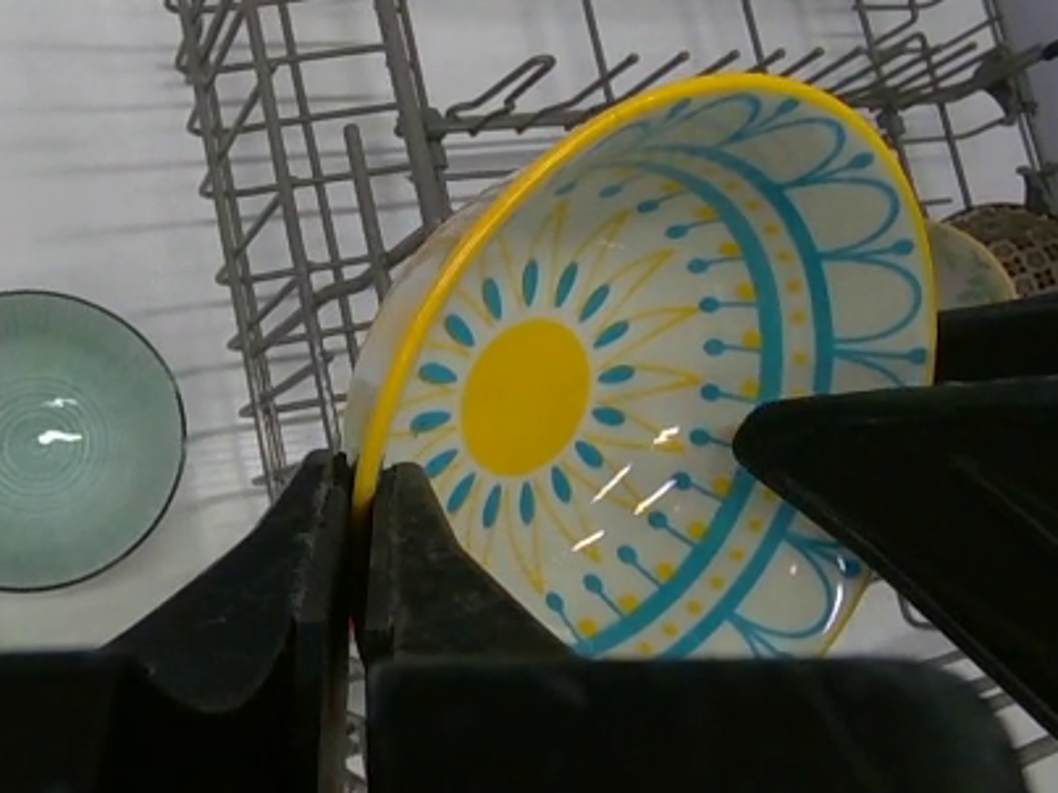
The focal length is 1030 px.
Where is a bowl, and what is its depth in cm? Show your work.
Location: (24, 421)
Edge pixels: (24, 292), (24, 589)
Size in pixels = 589 - 292 = 297 px
True size ~ 11.2 cm
Depth = focal length * true size / size in pixels = 1030 * 11.2 / 297 = 38.8 cm
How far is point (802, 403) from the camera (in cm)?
18.4
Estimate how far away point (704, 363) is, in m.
0.204
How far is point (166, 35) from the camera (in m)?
0.491
